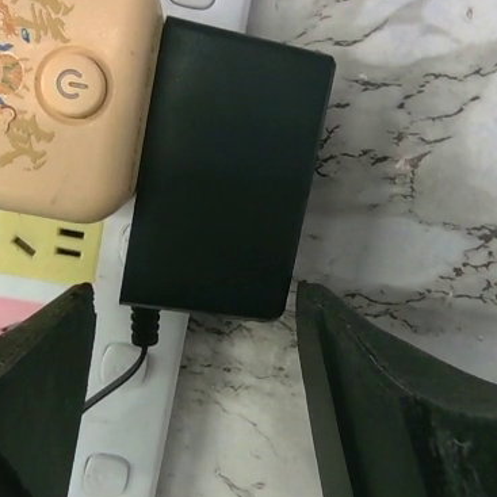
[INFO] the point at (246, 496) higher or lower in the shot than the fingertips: Lower.
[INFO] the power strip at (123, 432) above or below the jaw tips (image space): Below.
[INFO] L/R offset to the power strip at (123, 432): Left: 1 inch.
